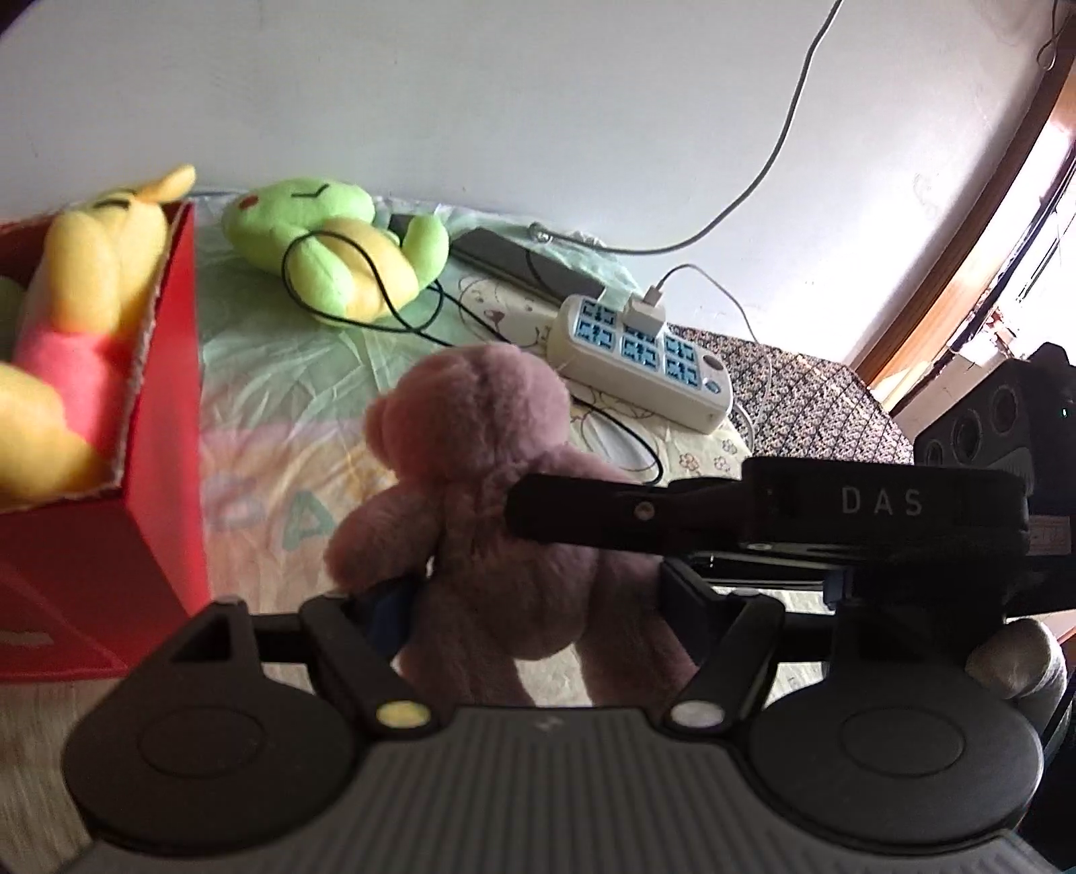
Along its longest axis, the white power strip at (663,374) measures 168 millimeters.
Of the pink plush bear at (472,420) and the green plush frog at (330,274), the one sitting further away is the green plush frog.
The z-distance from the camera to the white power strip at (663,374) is 403 millimeters.
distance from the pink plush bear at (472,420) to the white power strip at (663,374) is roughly 295 millimeters
